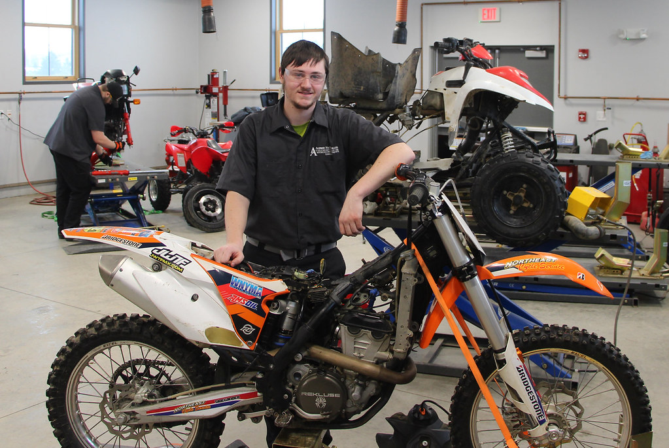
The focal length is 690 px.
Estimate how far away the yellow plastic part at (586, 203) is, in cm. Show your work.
Edges: (567, 201), (611, 201)
Physical size ≈ 29.3 cm
Apparent size = 611 − 567 = 44 px
Distance = focal length × physical size / apparent size = 690 × 29.3 / 44 = 459.5 cm
